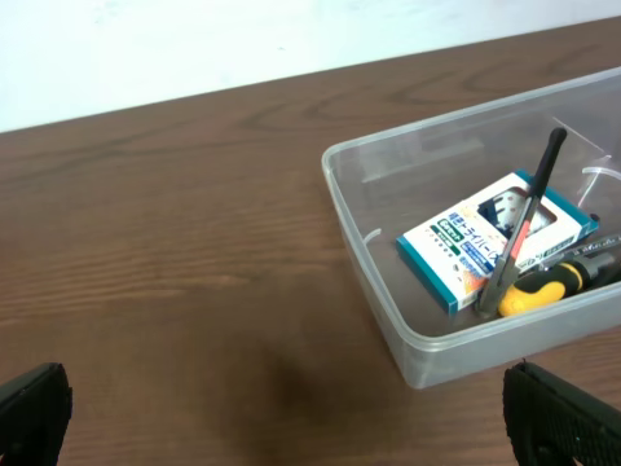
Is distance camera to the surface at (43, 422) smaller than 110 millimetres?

Yes.

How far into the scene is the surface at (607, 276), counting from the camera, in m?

Around 0.328 metres.

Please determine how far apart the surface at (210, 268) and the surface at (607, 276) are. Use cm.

Around 33.4 centimetres.

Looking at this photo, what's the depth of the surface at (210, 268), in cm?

Around 40.1 centimetres.

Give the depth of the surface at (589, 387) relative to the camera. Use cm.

Around 29.2 centimetres.

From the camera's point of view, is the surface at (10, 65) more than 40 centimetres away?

Yes.

